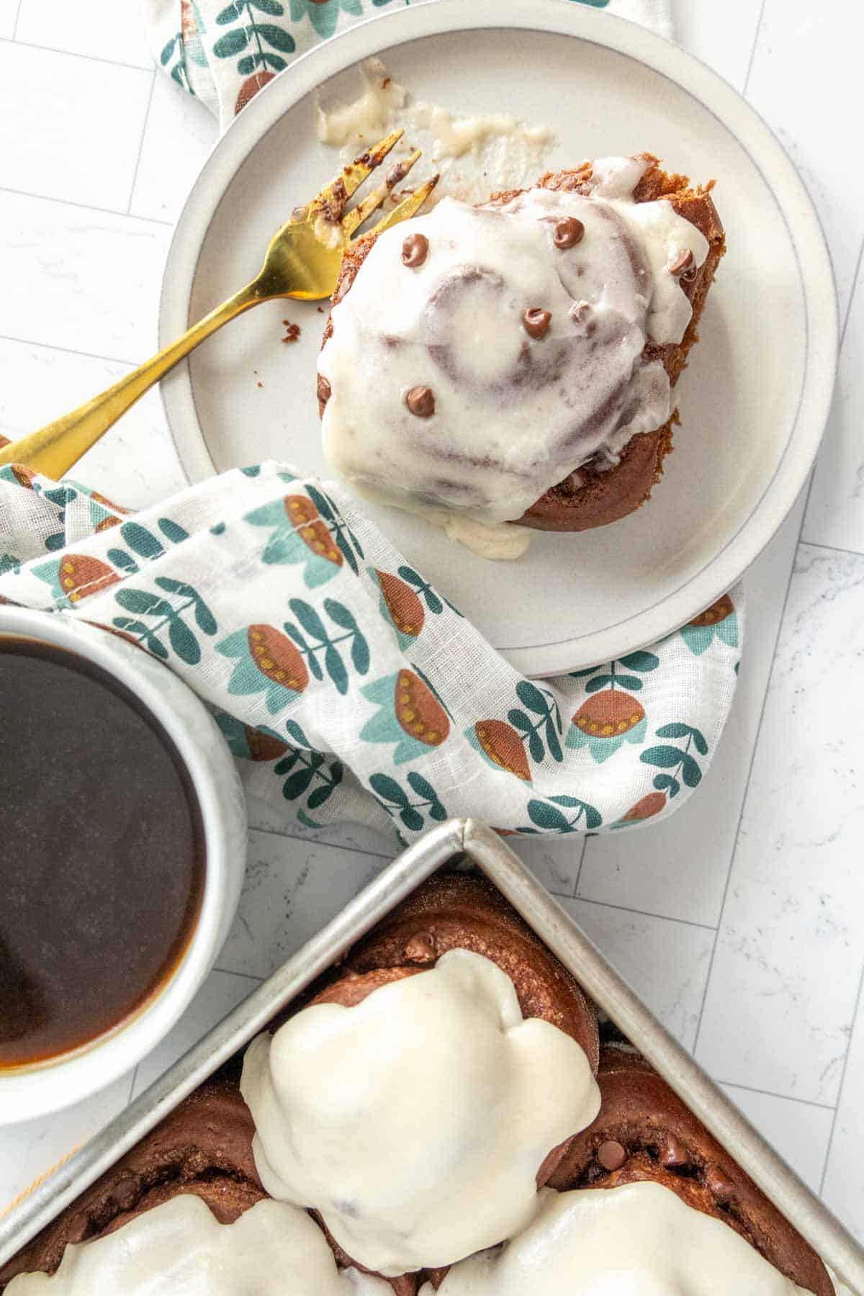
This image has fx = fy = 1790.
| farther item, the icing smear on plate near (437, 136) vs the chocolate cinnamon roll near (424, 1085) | the icing smear on plate |
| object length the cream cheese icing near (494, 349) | 105 millimetres |
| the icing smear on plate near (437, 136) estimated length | 62 millimetres |
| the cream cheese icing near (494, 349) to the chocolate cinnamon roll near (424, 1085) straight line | 175 millimetres |
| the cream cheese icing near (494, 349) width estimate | 74 millimetres |
